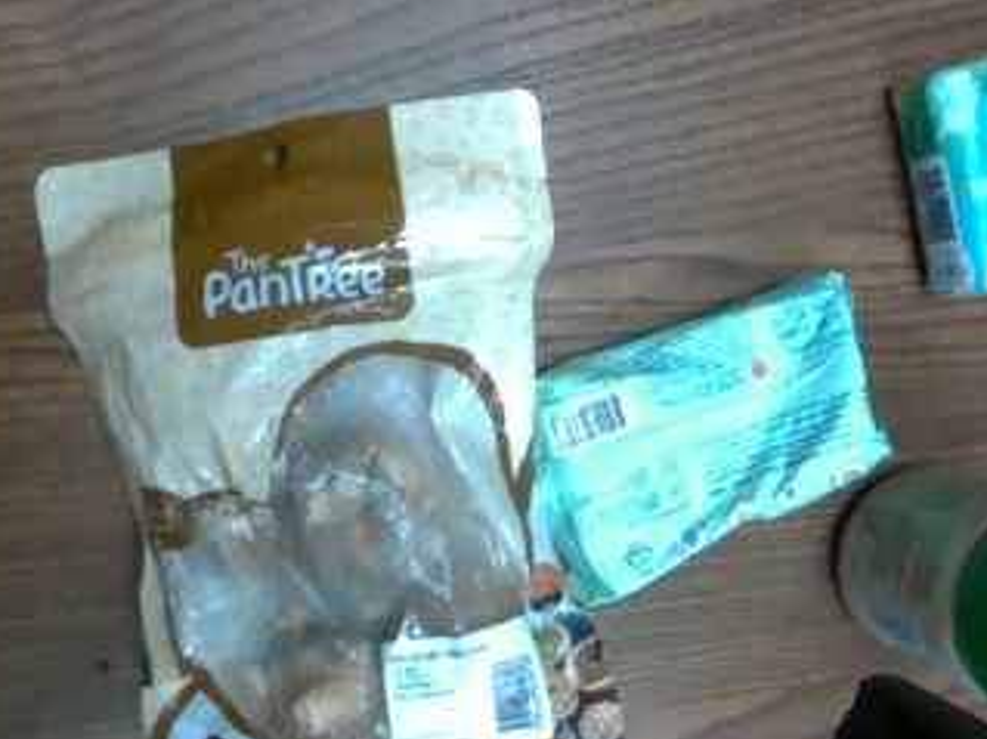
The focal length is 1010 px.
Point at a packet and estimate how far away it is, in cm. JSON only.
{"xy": [703, 422], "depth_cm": 32.4}
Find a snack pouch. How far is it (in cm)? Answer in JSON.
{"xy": [298, 261], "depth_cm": 29.0}
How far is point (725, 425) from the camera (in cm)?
32.4
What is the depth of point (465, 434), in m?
0.319
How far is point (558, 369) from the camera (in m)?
0.325
